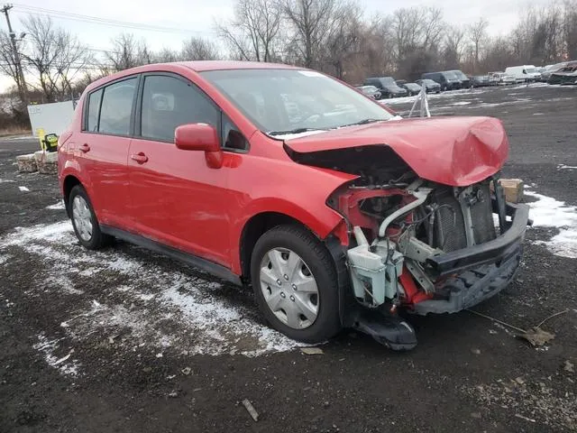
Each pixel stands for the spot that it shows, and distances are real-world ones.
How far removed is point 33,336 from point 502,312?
134 inches

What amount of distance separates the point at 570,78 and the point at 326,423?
38741mm

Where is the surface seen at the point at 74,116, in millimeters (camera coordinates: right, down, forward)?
(-2430, -1131, 5375)

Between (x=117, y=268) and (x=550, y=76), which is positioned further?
(x=550, y=76)

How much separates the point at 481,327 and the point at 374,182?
1.25 m

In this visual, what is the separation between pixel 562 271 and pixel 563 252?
18.7 inches

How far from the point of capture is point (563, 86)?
112 ft

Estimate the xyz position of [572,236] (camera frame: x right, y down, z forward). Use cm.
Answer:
(279, 20, 465)

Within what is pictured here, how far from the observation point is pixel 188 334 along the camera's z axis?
336 centimetres

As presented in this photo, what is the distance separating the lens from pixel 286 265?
3021 millimetres

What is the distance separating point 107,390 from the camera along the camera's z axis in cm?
280

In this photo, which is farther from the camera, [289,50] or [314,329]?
[289,50]

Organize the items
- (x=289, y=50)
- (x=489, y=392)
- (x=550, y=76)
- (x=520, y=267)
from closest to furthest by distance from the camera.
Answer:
(x=489, y=392)
(x=520, y=267)
(x=550, y=76)
(x=289, y=50)

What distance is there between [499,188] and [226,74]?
7.36 ft

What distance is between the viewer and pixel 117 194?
14.6ft

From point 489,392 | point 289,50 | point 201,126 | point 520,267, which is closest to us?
point 489,392

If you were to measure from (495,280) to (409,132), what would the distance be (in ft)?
3.69

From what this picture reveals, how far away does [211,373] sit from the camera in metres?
2.87

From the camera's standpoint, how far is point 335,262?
108 inches

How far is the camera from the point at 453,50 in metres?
74.5

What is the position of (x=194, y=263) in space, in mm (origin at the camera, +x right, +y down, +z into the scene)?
(-750, 377, 3771)

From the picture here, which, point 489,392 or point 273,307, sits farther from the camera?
point 273,307

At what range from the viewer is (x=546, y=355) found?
2.81 m
